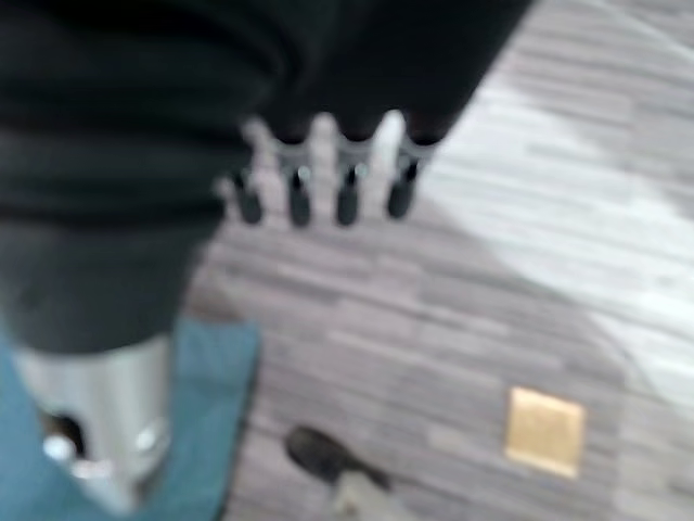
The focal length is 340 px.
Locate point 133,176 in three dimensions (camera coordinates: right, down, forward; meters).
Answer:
(-0.032, -0.016, 0.056)

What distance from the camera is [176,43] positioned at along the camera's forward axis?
48mm

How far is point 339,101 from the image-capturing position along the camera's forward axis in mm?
89

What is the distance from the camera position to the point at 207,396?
0.566 meters

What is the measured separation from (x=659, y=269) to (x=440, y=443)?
475 millimetres

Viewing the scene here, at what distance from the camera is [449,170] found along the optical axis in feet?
2.210

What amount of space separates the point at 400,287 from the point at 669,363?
42.9 cm

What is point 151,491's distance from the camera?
0.098 meters

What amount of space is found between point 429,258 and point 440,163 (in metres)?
0.205

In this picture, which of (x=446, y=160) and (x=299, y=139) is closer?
(x=299, y=139)

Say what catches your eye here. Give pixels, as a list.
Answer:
- small tan square (544, 432)

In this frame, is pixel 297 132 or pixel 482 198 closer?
pixel 297 132

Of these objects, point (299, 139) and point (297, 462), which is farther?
point (297, 462)

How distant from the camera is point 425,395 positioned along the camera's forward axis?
0.551m

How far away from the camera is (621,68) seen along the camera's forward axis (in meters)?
0.711

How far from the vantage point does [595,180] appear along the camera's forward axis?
64.1 centimetres

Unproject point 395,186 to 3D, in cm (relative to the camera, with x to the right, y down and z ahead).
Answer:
(2.5, -3.5, 13.3)
